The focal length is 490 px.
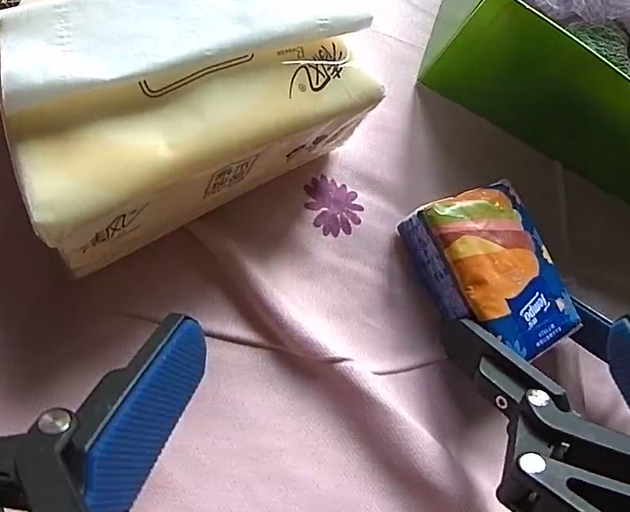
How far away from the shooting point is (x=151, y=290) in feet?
0.521

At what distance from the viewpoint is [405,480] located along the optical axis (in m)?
0.160

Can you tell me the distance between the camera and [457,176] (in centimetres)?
21.8

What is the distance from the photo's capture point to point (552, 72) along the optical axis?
0.190m

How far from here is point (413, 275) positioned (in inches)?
7.61

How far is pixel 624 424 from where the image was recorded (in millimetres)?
196

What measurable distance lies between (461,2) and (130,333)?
8.10 inches

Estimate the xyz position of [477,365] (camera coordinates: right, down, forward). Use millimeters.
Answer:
(57, 41, 165)

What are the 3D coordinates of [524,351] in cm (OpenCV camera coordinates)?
(7.6, 3.8, 16.5)

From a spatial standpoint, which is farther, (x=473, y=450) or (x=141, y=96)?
(x=473, y=450)

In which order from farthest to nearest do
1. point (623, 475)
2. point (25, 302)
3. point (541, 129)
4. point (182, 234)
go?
point (541, 129), point (182, 234), point (25, 302), point (623, 475)

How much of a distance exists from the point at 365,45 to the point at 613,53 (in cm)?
13.3

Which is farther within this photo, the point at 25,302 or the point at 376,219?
the point at 376,219

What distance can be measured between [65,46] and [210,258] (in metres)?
0.087

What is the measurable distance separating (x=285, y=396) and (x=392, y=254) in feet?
0.239

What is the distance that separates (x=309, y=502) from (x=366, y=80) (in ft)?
0.477

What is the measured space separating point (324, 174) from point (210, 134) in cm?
7.7

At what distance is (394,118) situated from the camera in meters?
0.218

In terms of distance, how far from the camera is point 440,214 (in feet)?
0.579

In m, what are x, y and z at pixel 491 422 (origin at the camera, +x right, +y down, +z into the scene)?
(0.068, 0.070, 0.180)

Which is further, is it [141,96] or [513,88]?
[513,88]

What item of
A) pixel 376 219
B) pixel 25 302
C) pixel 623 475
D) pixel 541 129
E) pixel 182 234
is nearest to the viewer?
pixel 623 475

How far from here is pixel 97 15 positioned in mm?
111
